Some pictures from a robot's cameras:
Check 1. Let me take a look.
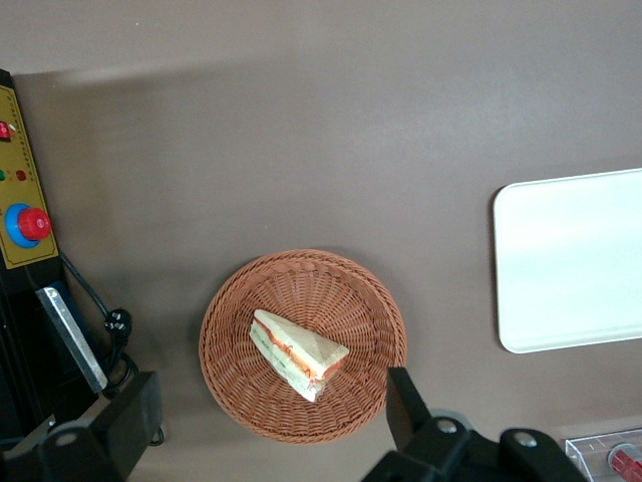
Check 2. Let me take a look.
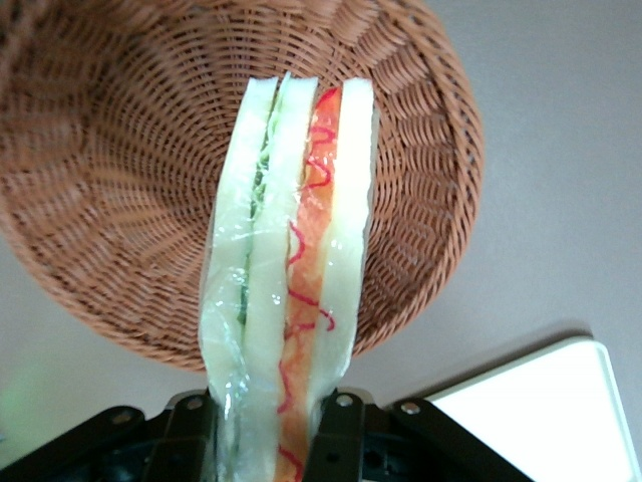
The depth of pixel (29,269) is 10 inches.
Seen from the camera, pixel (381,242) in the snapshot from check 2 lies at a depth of 12 inches.
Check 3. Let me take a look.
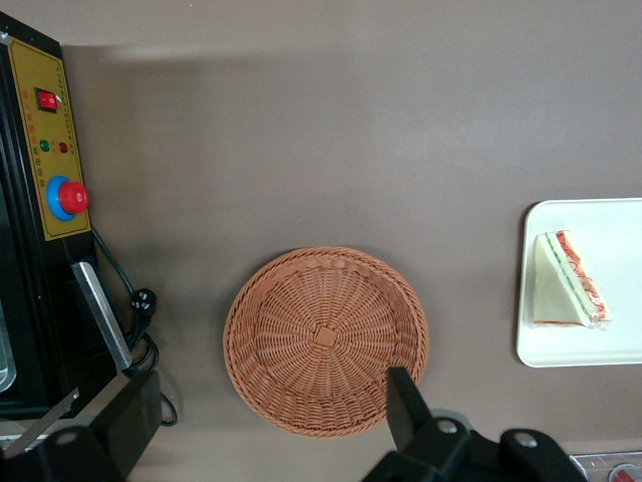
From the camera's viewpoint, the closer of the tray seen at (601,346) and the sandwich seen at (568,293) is the sandwich.
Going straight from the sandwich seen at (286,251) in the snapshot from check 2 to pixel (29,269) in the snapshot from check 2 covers 8 inches.
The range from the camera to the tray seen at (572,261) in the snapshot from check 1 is 23 inches.
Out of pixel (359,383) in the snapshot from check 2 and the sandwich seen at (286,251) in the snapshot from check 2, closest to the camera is the sandwich seen at (286,251) in the snapshot from check 2.
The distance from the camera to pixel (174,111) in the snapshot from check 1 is 21 inches.
